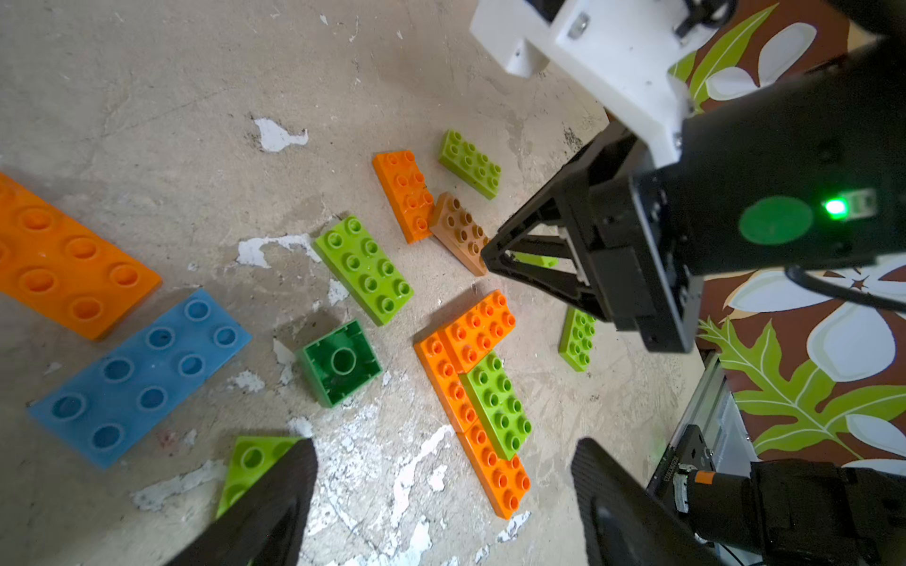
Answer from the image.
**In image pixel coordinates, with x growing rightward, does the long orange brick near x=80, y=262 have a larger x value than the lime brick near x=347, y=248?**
No.

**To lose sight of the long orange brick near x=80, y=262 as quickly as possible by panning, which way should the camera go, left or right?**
Right.

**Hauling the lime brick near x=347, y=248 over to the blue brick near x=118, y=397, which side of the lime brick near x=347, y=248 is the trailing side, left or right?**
Right.

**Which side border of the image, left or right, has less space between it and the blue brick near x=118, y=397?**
Left.

